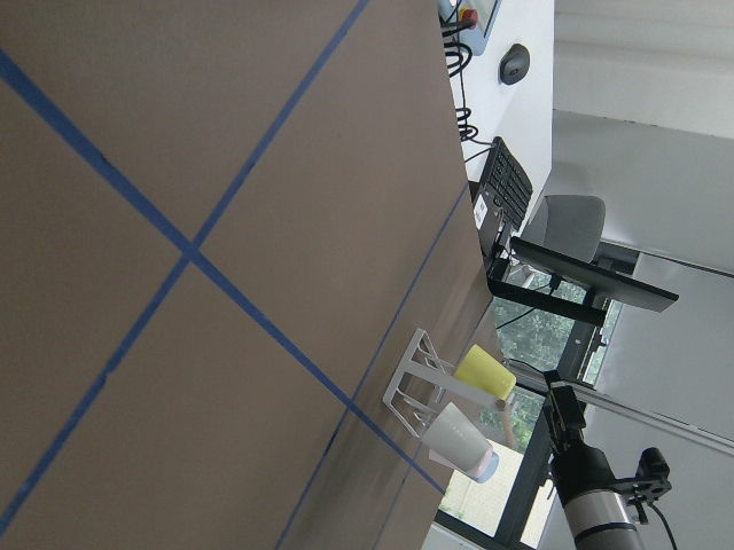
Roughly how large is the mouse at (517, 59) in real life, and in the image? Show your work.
Actual size ≈ 8.5 cm
Edges: (506, 82), (524, 46)
Size in the image = √((524 − 506)² + (82 − 46)²) = 40 px
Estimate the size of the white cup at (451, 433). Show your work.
Actual size ≈ 8.4 cm
Edges: (435, 420), (481, 458)
Size in the image = √((481 − 435)² + (458 − 420)²) = 60 px
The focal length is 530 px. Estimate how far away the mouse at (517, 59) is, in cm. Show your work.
Distance = focal length × actual size / size in the image = 530 × 8.5 / 40 = 112.6 cm
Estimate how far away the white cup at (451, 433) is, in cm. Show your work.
Distance = focal length × actual size / size in the image = 530 × 8.4 / 60 = 74.2 cm
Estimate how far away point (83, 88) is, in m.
0.298
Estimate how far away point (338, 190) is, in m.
0.550
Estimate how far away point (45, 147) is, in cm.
29.0
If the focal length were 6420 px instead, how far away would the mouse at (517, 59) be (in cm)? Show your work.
Distance = focal length × actual size / size in the image = 6420 × 8.5 / 40 = 1364.2 cm
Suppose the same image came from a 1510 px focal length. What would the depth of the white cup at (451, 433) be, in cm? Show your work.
Distance = focal length × actual size / size in the image = 1510 × 8.4 / 60 = 211.4 cm
